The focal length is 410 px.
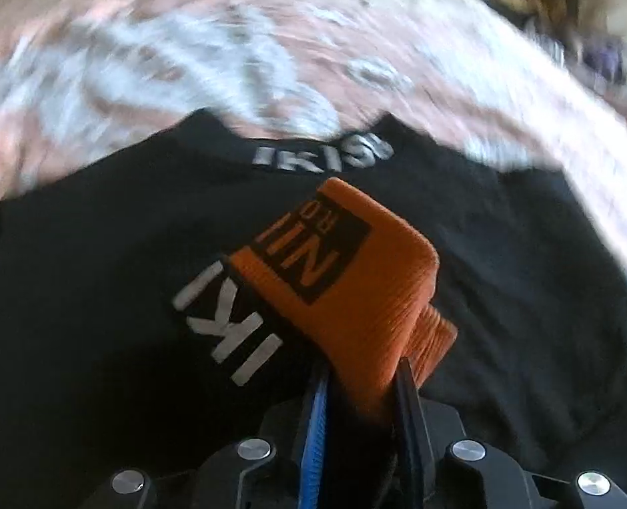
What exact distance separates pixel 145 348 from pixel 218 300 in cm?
3.6

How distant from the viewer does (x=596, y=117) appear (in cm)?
44.9

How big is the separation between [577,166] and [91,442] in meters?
0.43

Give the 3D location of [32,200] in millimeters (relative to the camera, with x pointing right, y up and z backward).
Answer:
(-149, 30, -179)

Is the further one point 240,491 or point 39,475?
point 39,475

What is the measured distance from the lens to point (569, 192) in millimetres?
257

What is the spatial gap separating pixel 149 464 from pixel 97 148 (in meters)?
0.20

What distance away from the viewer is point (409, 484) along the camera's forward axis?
2.71 inches

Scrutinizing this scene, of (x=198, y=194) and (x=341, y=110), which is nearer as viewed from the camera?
(x=198, y=194)

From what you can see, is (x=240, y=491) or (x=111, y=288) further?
(x=111, y=288)

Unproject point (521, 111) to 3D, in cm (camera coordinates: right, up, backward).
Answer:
(21.9, 15.7, -38.1)

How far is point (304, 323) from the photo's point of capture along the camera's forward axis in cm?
12.3

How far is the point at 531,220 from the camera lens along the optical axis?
0.25 m

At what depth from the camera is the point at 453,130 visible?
32.6 cm

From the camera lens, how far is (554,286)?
217 mm

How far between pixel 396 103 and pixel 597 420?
286mm

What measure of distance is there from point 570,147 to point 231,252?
371mm

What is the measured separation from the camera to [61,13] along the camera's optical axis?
359 millimetres

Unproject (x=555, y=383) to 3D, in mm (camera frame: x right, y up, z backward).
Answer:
(122, -65, -175)

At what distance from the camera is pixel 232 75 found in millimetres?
313

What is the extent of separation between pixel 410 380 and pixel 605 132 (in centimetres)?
51.9

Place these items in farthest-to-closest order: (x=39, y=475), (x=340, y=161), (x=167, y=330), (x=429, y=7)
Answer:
1. (x=429, y=7)
2. (x=340, y=161)
3. (x=167, y=330)
4. (x=39, y=475)

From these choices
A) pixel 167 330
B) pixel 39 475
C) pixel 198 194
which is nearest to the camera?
pixel 39 475
